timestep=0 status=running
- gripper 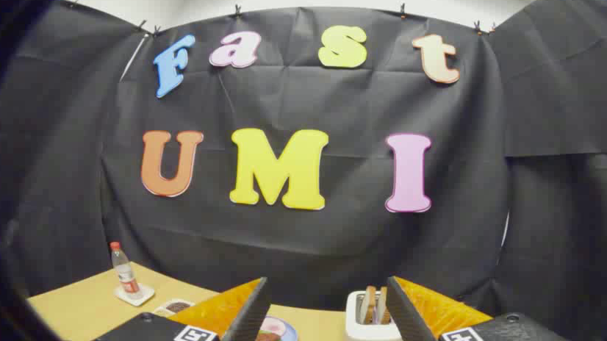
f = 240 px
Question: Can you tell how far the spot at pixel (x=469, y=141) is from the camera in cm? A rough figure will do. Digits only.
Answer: 67

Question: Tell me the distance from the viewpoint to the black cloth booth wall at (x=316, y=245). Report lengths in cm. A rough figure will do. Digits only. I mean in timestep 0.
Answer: 74

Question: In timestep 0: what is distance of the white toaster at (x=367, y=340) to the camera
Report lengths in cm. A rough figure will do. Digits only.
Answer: 30

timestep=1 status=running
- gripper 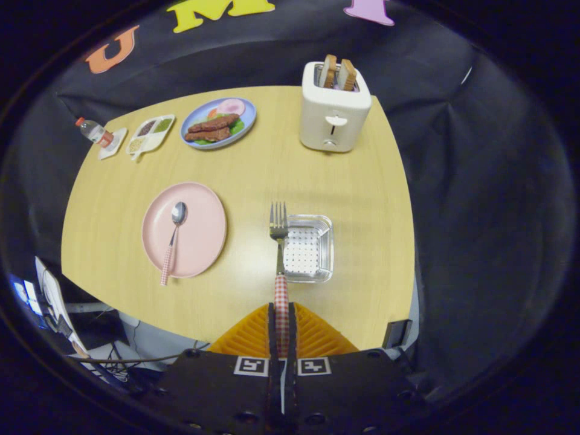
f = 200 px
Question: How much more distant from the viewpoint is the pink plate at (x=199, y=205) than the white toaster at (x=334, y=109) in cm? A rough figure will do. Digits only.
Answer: 10

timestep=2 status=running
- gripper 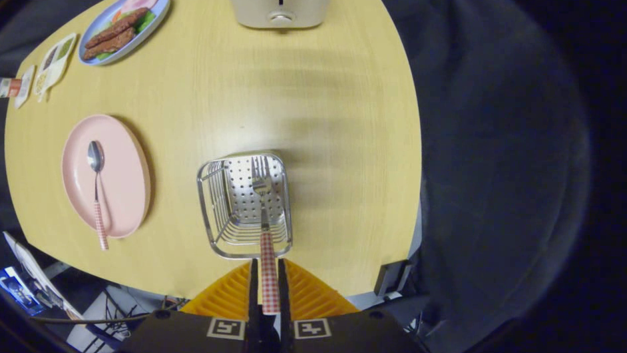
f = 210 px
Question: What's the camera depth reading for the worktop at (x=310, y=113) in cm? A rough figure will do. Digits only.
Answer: 26

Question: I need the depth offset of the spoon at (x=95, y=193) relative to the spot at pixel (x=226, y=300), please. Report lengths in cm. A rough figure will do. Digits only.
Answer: 13

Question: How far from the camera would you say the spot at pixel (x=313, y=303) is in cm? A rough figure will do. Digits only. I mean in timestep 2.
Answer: 9

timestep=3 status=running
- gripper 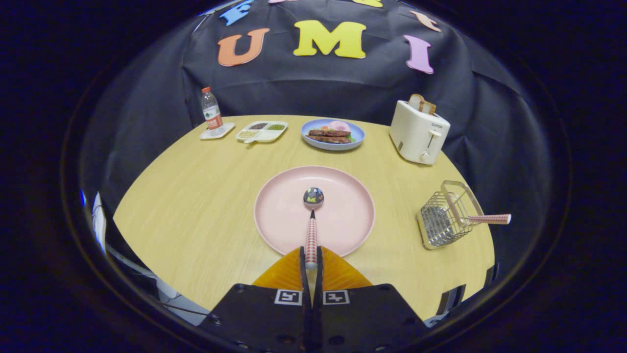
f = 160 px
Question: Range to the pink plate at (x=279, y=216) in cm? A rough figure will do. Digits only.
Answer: 25

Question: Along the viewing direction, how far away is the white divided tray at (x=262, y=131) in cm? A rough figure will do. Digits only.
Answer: 48

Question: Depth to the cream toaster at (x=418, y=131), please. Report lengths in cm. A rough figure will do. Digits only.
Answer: 34

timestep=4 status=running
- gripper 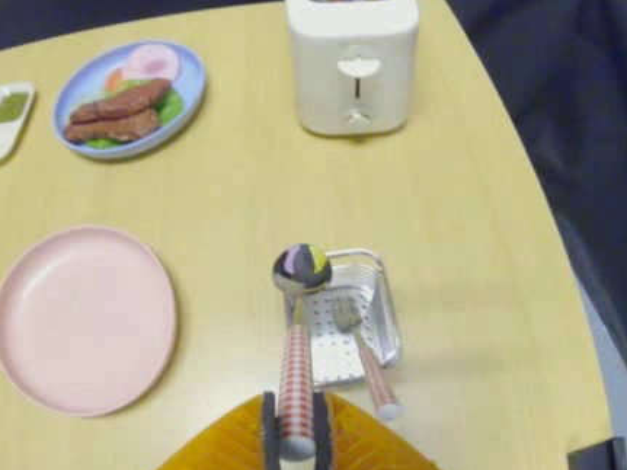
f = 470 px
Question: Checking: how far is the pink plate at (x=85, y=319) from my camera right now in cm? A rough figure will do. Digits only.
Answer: 41

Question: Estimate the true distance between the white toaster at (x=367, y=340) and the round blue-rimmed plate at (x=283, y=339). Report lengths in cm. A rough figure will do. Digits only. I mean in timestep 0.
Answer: 27

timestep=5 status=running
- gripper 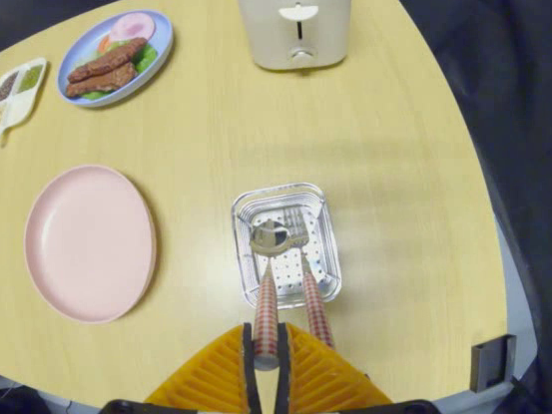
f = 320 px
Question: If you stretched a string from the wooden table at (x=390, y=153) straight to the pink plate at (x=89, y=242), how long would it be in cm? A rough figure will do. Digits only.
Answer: 38

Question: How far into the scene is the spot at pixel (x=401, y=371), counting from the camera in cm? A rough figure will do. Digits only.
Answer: 27

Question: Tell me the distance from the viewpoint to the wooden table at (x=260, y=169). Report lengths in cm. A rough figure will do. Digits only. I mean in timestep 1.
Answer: 40

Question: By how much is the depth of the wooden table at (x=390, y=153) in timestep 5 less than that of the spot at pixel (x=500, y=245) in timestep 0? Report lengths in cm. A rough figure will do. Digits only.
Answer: 24

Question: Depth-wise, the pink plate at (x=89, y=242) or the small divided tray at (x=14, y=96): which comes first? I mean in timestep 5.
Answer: pink plate

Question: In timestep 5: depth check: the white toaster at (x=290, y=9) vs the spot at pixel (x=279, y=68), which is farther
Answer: spot at pixel (x=279, y=68)

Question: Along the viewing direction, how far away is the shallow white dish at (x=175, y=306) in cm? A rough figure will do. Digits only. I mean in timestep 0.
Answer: 51

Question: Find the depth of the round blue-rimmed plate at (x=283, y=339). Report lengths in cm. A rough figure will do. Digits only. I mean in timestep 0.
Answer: 45

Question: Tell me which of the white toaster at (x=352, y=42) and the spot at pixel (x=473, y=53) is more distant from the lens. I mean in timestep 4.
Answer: spot at pixel (x=473, y=53)

